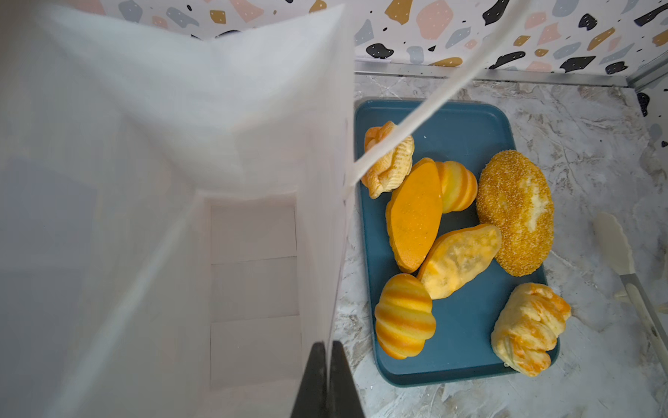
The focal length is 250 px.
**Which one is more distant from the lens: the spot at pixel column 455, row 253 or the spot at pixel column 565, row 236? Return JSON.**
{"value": "spot at pixel column 565, row 236"}

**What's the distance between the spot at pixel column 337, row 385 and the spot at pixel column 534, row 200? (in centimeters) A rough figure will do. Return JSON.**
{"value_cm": 38}

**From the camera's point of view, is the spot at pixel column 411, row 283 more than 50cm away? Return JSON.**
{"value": false}

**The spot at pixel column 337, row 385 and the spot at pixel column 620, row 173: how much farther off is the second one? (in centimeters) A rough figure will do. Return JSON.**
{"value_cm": 39}

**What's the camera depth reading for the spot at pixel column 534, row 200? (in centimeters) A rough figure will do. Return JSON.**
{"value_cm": 34}

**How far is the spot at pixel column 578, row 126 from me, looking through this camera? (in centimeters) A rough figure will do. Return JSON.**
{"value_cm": 48}

